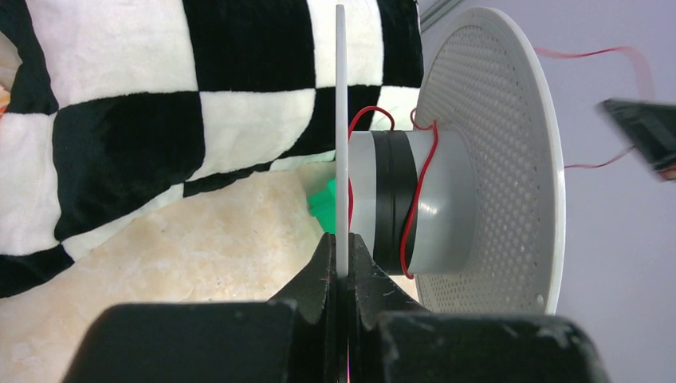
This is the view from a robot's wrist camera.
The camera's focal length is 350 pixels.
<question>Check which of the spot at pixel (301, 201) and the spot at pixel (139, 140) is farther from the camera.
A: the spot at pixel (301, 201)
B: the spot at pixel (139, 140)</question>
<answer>A</answer>
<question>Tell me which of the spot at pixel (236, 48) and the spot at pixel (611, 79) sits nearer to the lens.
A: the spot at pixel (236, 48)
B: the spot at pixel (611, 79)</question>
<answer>A</answer>
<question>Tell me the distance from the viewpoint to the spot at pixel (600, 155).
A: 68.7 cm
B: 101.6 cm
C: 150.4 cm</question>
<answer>A</answer>
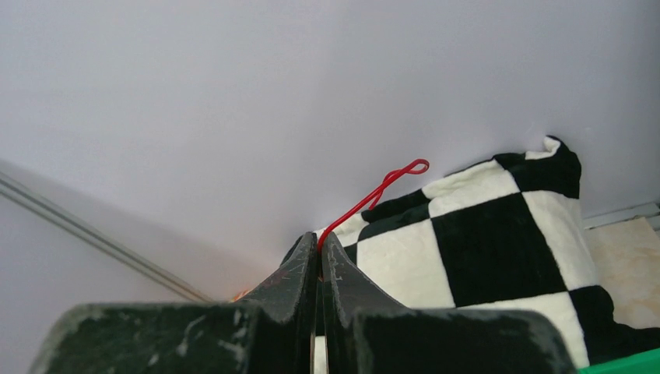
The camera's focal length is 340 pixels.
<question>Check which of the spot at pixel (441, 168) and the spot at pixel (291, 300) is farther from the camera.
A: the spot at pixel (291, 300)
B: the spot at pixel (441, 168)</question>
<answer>B</answer>
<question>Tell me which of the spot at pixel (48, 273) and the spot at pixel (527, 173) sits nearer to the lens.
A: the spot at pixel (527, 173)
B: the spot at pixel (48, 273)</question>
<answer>A</answer>
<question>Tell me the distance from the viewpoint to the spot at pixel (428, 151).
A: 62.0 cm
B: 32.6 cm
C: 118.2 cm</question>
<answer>A</answer>
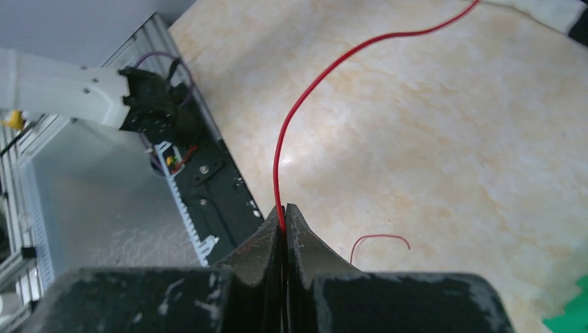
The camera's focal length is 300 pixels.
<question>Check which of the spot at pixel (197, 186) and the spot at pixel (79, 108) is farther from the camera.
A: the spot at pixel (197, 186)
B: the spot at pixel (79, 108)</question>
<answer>A</answer>
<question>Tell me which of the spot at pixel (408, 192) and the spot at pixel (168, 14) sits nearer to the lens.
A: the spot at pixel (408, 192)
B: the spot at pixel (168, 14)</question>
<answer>A</answer>
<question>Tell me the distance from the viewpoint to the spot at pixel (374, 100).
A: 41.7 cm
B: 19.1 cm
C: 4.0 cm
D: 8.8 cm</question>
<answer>A</answer>
